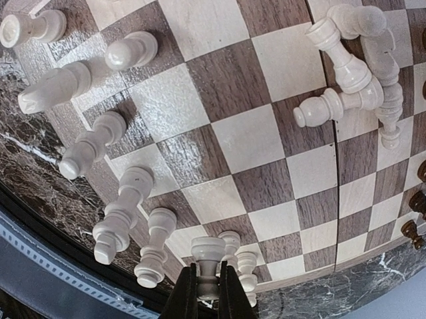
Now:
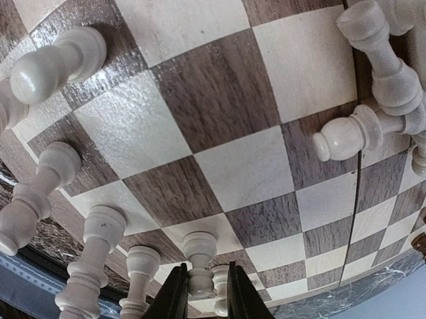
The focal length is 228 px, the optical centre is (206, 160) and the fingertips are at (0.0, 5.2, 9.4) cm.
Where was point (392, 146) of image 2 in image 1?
[363, 124]
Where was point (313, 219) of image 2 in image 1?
[302, 187]
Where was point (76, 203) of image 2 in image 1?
[114, 166]
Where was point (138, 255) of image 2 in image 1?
[159, 214]
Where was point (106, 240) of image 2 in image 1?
[137, 191]
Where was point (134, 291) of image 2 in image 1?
[154, 241]
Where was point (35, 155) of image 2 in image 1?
[88, 122]
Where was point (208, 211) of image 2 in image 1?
[219, 172]
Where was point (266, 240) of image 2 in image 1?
[265, 206]
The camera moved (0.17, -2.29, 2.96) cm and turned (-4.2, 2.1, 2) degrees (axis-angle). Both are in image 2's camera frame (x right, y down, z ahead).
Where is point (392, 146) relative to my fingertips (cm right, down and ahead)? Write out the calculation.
In image 1: (363, 124)
Lens distortion: too large to triangulate
Estimated depth: about 7.2 cm
Right of the camera: about 7.6 cm
Down from the camera: about -0.6 cm
Offset = (right, down, depth) - fingertips = (7.6, -0.6, 7.2) - (0.0, 5.2, 9.4) = (7.6, -5.8, -2.2) cm
Between the fingers? no
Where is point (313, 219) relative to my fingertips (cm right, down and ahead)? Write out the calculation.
In image 1: (302, 187)
Lens distortion: too large to triangulate
Estimated depth: about 9.5 cm
Right of the camera: about 4.9 cm
Down from the camera: about 2.7 cm
Offset = (right, down, depth) - fingertips = (4.9, 2.7, 9.5) - (0.0, 5.2, 9.4) = (4.9, -2.5, 0.1) cm
Between the fingers? no
